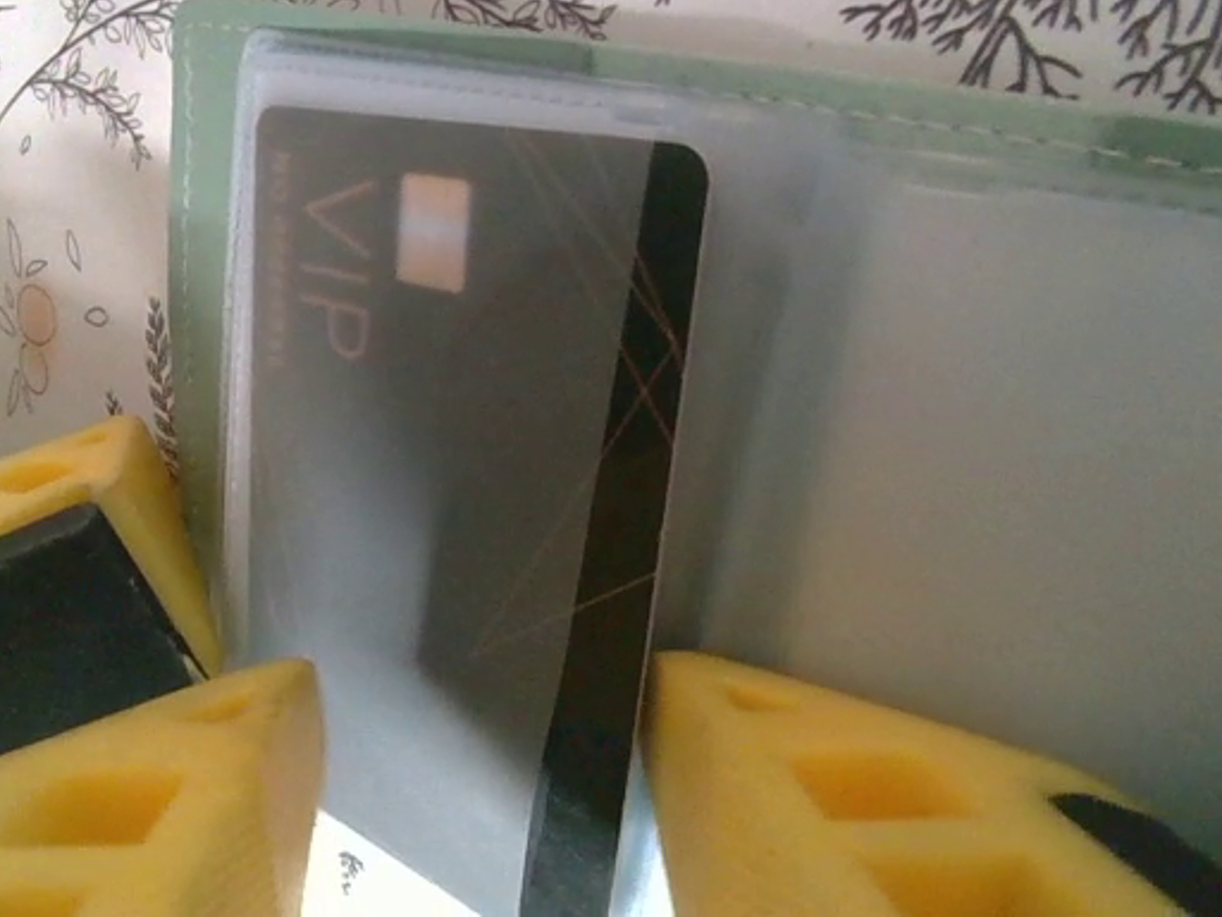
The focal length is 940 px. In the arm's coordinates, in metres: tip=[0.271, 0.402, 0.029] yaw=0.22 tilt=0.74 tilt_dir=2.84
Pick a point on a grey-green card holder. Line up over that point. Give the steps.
Grey-green card holder: at (204, 225)
Spot straight below the gripper: (537, 668)
Error right in the image ~ -0.056 m
Error up in the image ~ 0.048 m
Image right, in the arm's axes = (cos(yaw), sin(yaw)) = (cos(0.22), sin(0.22)) = (0.976, 0.218)
Image up, in the arm's axes = (-sin(yaw), cos(yaw)) = (-0.218, 0.976)
Move = error right * image right + error up * image up = -0.056 * (0.976, 0.218) + 0.048 * (-0.218, 0.976) = (-0.065, 0.035) m
New position = tip + move = (0.271, 0.402) + (-0.065, 0.035) = (0.206, 0.437) m
Distance to move = sqrt((-0.065)**2 + 0.035**2) = 0.074 m
Already lined up (within 0.02 m)? 0.074 >= 0.02, so no
